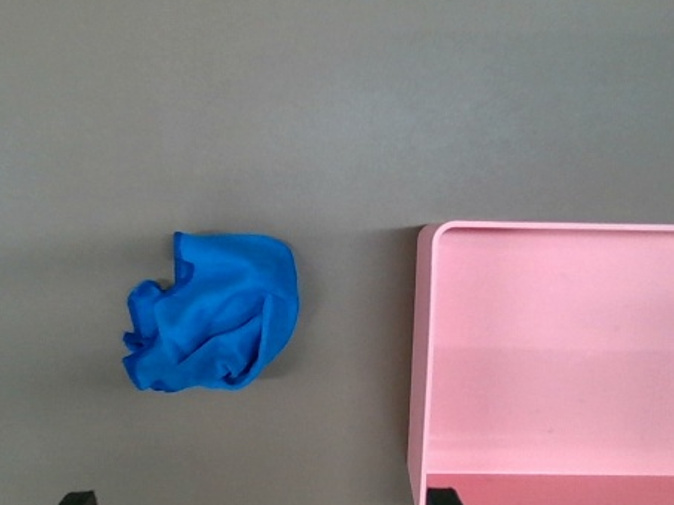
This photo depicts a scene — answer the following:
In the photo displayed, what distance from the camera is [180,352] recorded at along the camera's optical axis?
1.448 feet

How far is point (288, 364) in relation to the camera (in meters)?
0.49

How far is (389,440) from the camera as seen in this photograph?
1.653 feet

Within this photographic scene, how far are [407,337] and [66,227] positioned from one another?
302 millimetres

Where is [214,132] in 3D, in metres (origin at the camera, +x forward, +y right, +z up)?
(0.465, -0.099, 0.096)

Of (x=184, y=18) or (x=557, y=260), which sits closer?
(x=184, y=18)

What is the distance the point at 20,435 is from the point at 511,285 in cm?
45.2

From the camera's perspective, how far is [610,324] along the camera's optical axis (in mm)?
495

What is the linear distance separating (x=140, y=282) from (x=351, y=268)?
7.04 inches

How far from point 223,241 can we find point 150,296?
0.08 m

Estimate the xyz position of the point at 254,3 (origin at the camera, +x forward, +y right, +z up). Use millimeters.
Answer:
(454, -64, 192)

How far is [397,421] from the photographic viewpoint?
19.74 inches

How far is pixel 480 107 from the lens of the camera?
47.1 centimetres

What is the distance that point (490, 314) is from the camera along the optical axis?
490 mm

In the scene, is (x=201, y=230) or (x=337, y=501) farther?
(x=337, y=501)

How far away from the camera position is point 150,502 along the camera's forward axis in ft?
1.65

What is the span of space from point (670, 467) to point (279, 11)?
51.4cm

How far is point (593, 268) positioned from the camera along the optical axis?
1.603 feet

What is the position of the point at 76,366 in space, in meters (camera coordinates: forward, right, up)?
(0.483, -0.228, -0.099)

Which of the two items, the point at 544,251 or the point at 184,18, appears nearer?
the point at 184,18

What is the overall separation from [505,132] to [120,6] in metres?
0.32
